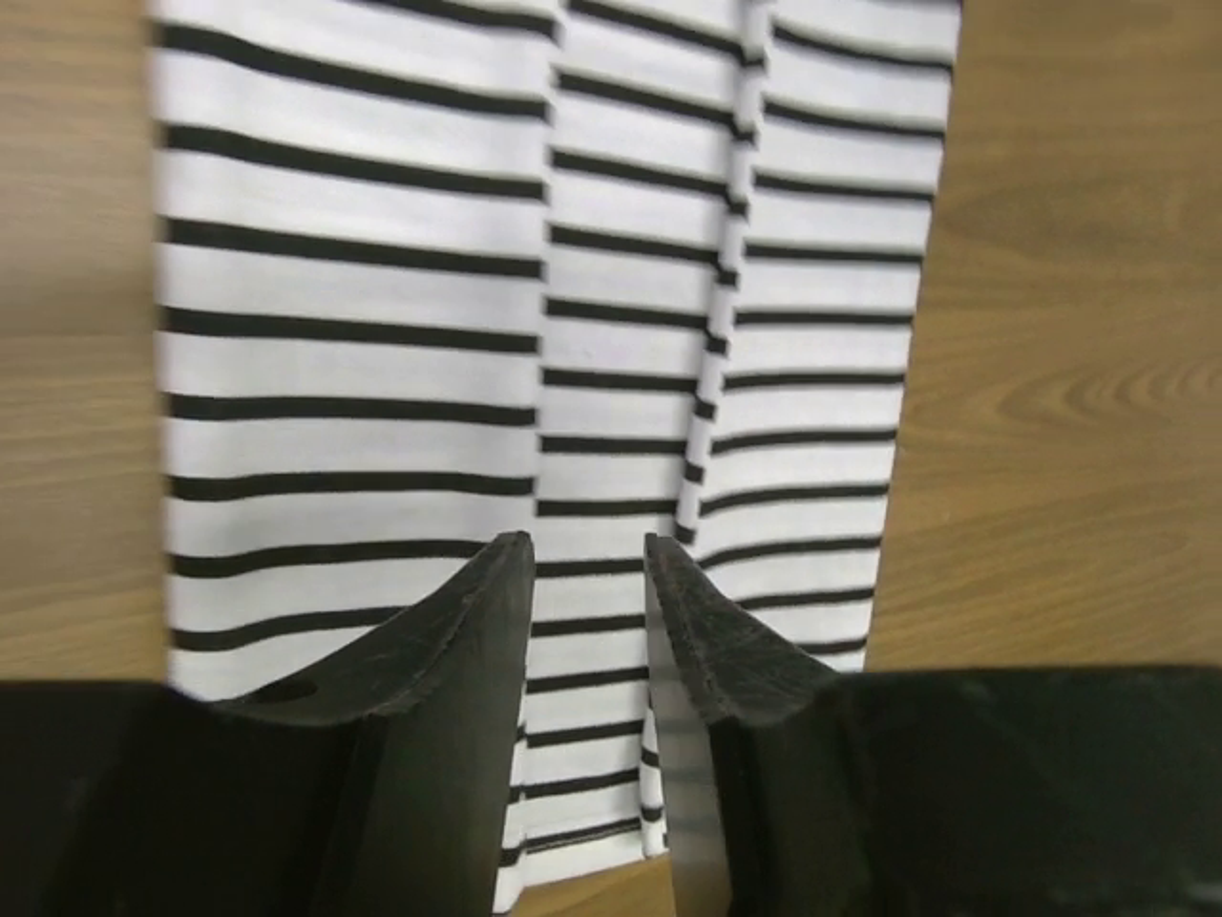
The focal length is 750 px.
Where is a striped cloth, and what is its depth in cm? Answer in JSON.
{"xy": [562, 272], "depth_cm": 19.6}
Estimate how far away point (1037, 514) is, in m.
0.301
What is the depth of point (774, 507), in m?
0.242
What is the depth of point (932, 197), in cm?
23.8
